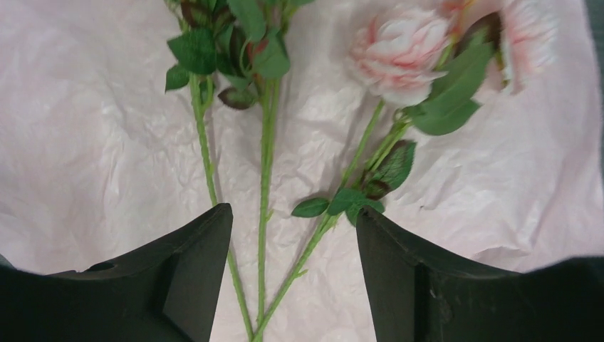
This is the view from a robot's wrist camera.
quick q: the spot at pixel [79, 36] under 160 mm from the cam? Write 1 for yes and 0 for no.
0
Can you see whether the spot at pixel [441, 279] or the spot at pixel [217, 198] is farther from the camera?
the spot at pixel [217, 198]
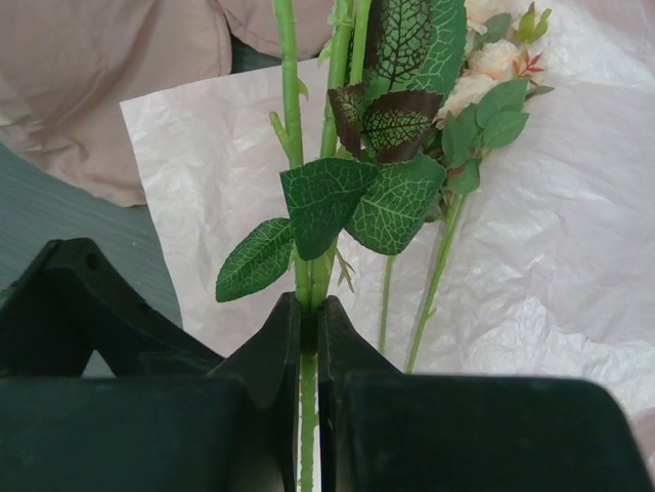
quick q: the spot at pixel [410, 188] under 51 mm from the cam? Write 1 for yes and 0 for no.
0
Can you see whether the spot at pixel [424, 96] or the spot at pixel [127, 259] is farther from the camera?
the spot at pixel [127, 259]
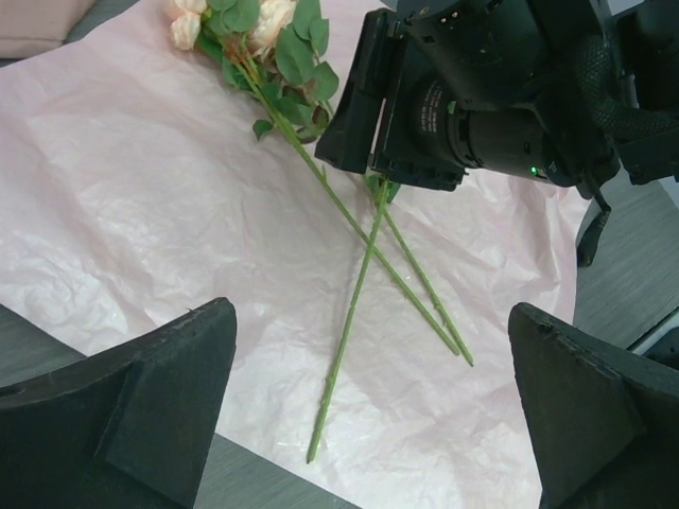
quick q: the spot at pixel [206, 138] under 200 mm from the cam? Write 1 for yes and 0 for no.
0
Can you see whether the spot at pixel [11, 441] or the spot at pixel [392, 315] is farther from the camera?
the spot at pixel [392, 315]
